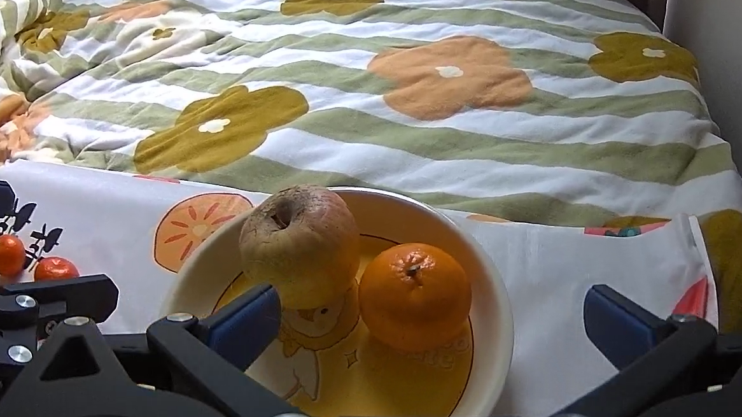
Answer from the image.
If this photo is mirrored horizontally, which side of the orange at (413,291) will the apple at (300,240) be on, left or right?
right
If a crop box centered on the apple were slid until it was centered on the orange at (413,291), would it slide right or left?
right
